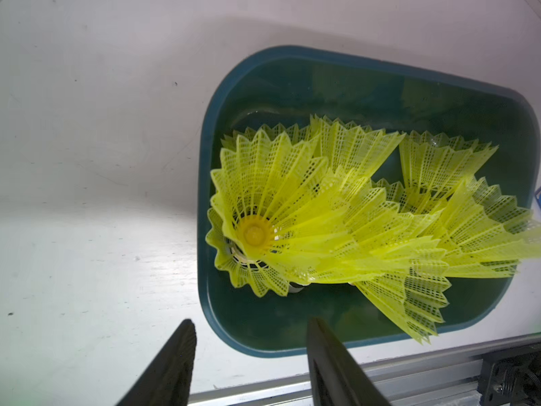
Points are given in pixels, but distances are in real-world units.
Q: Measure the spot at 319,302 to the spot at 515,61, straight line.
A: 29.7 cm
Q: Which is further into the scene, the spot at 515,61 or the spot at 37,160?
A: the spot at 515,61
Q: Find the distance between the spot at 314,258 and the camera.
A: 12.8 cm
